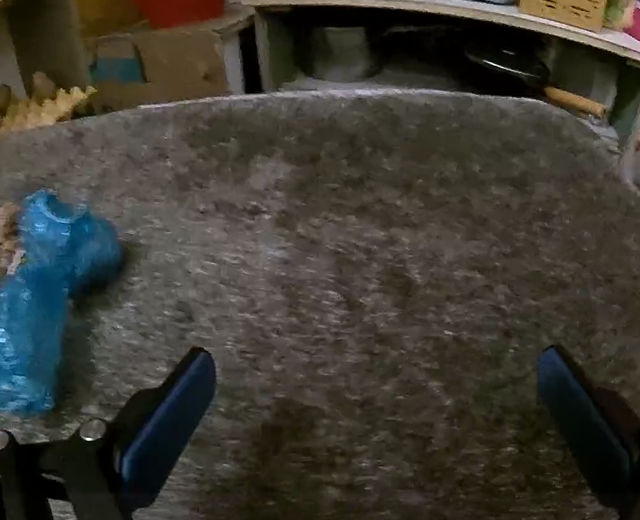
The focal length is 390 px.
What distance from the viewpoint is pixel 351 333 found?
0.17 meters

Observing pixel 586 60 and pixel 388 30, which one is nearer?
pixel 586 60

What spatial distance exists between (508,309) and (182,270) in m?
0.17

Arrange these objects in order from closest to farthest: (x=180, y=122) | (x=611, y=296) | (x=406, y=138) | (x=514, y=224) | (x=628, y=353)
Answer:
(x=628, y=353)
(x=611, y=296)
(x=514, y=224)
(x=406, y=138)
(x=180, y=122)

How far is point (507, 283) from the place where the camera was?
0.606 ft

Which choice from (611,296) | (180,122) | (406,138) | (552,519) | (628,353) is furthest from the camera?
(180,122)

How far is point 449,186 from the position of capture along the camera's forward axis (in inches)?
9.57

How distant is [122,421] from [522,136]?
32.1 cm

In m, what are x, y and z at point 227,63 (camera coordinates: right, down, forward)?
(-0.157, -0.310, 0.564)

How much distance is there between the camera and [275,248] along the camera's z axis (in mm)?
216

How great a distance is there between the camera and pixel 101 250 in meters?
0.19

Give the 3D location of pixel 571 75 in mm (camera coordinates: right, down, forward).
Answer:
(489, -364, 598)

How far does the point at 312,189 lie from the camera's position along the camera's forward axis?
0.25m

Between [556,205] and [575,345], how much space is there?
10.7 cm

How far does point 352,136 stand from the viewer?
291 mm

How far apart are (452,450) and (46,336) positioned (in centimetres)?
18.1

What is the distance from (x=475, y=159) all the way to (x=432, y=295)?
0.431ft

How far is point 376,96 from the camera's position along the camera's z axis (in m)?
0.33

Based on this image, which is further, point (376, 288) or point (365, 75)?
point (365, 75)

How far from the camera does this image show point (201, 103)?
1.088ft

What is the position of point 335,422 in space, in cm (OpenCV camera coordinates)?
(0.5, 6.4, 14.7)

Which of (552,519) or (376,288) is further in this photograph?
(376,288)

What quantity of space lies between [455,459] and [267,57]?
71.6 cm
